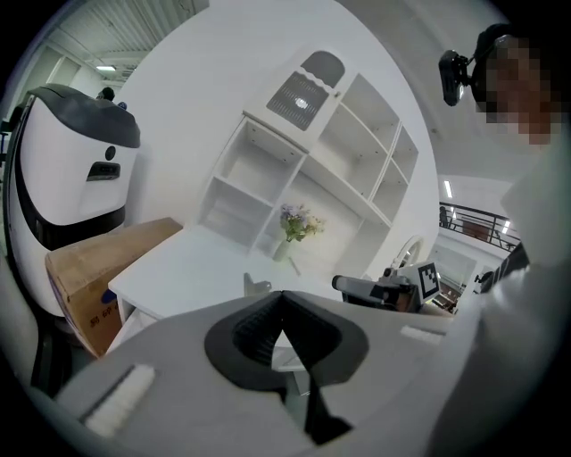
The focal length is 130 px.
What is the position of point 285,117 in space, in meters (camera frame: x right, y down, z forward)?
(0.011, -0.415, 0.430)

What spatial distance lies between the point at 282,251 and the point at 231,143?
1.766 feet

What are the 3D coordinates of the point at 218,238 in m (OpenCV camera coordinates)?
(-0.284, 0.055, 0.563)

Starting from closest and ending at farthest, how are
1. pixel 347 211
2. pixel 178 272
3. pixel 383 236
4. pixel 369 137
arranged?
pixel 178 272, pixel 369 137, pixel 383 236, pixel 347 211

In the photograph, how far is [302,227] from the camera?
2.089 ft

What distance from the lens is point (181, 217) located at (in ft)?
2.19

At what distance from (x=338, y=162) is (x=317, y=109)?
16.18 inches

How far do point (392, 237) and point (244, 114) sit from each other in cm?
149.8

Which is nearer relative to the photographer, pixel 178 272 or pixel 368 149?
pixel 178 272

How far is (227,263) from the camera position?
1.449 ft

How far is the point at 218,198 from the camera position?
68.6 centimetres

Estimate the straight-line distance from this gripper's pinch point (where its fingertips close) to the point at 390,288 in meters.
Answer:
0.18

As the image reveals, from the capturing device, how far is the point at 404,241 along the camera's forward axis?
1192 millimetres

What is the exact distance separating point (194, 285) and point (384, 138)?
1165mm

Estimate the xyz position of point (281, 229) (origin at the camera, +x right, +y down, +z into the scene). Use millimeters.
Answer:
(-4, 21, 818)

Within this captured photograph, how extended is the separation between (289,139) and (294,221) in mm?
355

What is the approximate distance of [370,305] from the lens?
170mm

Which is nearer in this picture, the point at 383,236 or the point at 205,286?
the point at 205,286

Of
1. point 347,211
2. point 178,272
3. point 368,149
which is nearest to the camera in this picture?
point 178,272

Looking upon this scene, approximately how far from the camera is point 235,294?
0.33 m

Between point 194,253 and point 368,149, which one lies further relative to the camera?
point 368,149

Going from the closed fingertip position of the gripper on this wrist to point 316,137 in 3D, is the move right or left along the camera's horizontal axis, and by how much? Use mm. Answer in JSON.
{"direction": "right", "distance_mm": 129}

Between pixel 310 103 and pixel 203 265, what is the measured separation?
0.72 meters

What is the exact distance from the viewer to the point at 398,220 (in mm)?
1067

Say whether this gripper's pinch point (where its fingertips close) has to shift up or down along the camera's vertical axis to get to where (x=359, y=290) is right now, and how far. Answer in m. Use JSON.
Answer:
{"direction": "down", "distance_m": 0.043}

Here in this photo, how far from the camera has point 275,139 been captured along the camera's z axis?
480mm

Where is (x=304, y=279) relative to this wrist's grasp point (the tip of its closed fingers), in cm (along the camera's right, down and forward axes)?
(10.9, 22.4, 55.5)
